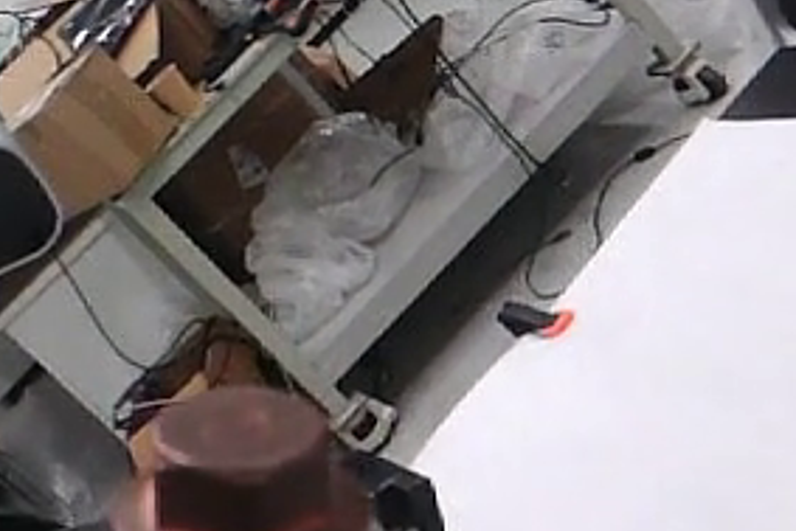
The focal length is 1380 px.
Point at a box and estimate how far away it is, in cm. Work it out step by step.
Position in the image: (88, 130)
Opposite edges: (45, 82), (133, 181)
Apparent size = sqrt((133 - 45)^2 + (181 - 82)^2) = 132 px
Real size: about 22.0 cm
Distance = focal length * real size / apparent size = 1380 * 22.0 / 132 = 230.0 cm
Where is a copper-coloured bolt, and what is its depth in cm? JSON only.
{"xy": [246, 504], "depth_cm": 9.6}
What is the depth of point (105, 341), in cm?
279.4
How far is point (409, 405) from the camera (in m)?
2.477
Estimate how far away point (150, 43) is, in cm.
243.8
